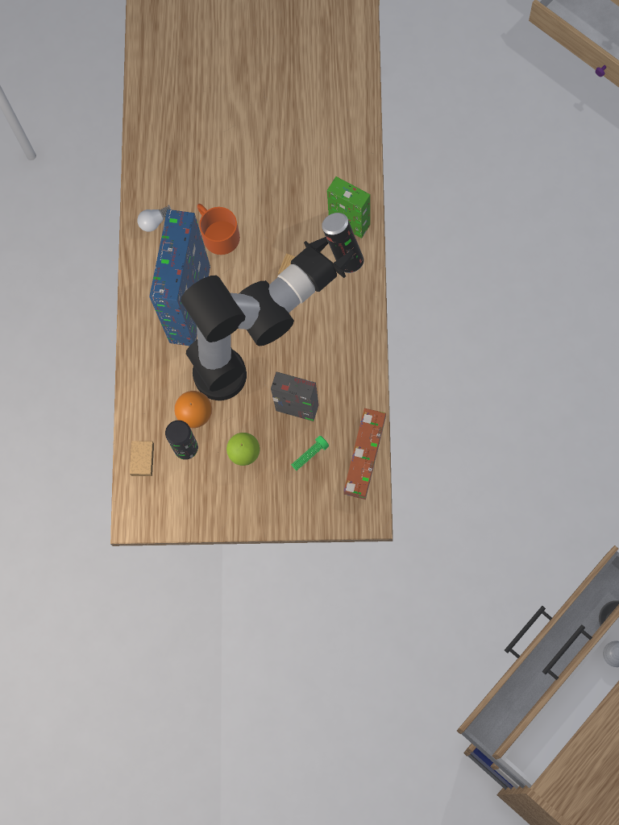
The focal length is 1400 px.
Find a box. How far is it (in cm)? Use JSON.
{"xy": [142, 458], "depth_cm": 296.4}
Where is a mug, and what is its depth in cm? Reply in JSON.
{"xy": [218, 230], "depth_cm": 311.6}
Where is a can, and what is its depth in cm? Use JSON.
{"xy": [342, 240], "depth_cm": 271.8}
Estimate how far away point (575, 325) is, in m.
3.874
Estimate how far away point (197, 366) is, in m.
2.906
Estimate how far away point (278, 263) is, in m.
3.093
